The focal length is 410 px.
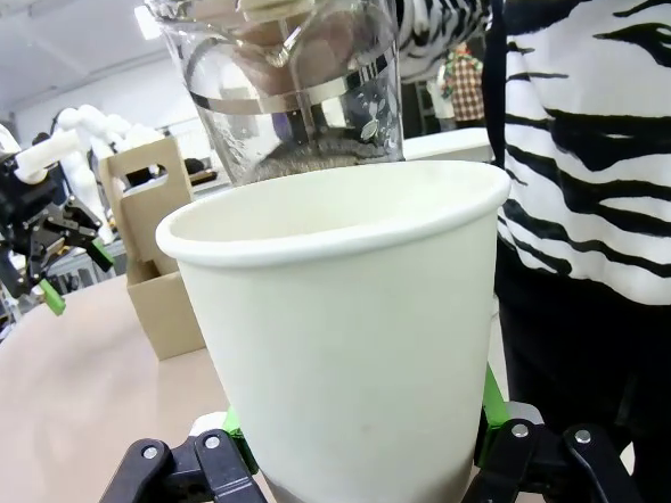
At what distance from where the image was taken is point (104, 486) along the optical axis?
0.796ft

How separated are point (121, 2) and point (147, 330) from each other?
12.279 ft

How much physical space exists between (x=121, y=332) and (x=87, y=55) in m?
5.070

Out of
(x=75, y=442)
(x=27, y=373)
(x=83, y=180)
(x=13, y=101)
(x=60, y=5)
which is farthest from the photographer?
(x=13, y=101)

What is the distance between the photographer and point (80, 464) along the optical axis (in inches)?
10.47

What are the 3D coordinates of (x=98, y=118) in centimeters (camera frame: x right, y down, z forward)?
(-129.7, -73.7, 194.1)

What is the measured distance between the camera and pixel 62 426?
319mm

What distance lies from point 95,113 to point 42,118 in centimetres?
466.1

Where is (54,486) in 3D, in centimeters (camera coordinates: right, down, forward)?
(-22.9, 18.7, 24.0)

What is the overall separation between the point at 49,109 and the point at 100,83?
3.039ft

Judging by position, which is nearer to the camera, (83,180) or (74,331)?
(74,331)

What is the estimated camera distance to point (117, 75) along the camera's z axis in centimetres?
524.1

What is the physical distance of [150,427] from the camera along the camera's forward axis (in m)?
0.307

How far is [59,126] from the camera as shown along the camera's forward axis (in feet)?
5.560

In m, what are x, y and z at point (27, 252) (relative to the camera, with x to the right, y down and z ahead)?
(-0.327, -0.003, 0.356)

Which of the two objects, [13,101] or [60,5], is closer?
[60,5]

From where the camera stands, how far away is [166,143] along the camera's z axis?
17.24 inches

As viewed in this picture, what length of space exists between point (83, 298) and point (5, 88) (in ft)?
16.514

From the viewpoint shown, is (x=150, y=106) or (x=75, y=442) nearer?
(x=75, y=442)

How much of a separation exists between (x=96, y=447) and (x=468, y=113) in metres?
4.585

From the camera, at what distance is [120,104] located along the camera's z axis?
535.4 cm

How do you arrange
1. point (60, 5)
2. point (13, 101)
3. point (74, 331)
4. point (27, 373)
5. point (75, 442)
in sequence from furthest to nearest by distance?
1. point (13, 101)
2. point (60, 5)
3. point (74, 331)
4. point (27, 373)
5. point (75, 442)

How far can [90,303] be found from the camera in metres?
0.652
